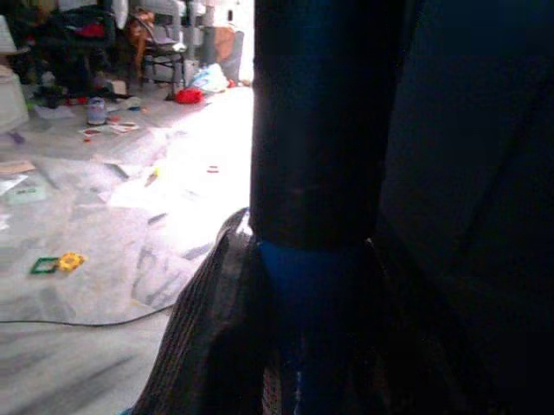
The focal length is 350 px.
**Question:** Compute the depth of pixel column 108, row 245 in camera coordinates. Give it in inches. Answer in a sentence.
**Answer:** Measured from the camera, pixel column 108, row 245 is 42.1 inches away.

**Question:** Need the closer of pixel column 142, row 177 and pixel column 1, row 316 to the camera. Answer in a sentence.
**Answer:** Looking at pixel column 142, row 177 and pixel column 1, row 316, what sits nearer the lens is pixel column 1, row 316.

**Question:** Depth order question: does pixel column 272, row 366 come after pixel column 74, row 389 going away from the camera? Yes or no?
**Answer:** No

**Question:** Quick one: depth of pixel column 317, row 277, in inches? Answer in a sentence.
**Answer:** From the viewpoint of this photo, pixel column 317, row 277 is 2.5 inches away.

